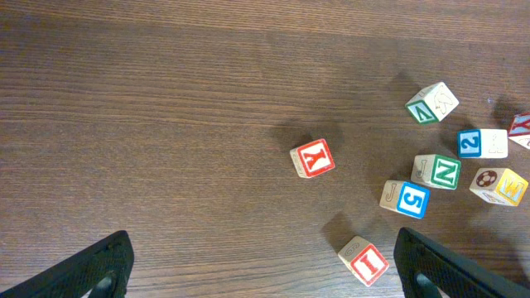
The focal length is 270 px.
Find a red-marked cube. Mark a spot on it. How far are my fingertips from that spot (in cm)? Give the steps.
Where the fingertips would meet: at (263, 245), depth ≈ 9.5 cm
Red-marked cube: at (311, 157), depth ≈ 25.1 cm
Ahead = object depth - fingertip depth = 25.1 - 9.5 = 15.6 cm
Right of the fingertips ≈ 4.3 cm
Down from the fingertips ≈ -2.7 cm
Straight-line distance = √(ahead² + right² + down²) = √(15.6² + 4.3² + (-2.7)²) = 16.4 cm
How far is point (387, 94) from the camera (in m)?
0.301
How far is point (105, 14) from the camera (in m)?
0.271
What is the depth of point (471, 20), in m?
0.321
